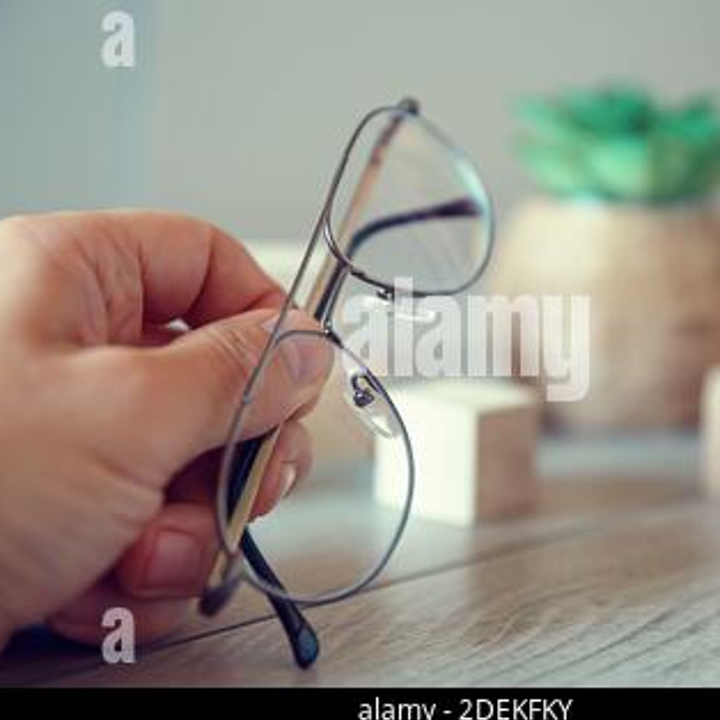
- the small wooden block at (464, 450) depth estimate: 55 centimeters
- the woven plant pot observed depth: 66 centimeters
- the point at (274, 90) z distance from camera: 59 centimeters
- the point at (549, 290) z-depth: 66 centimeters
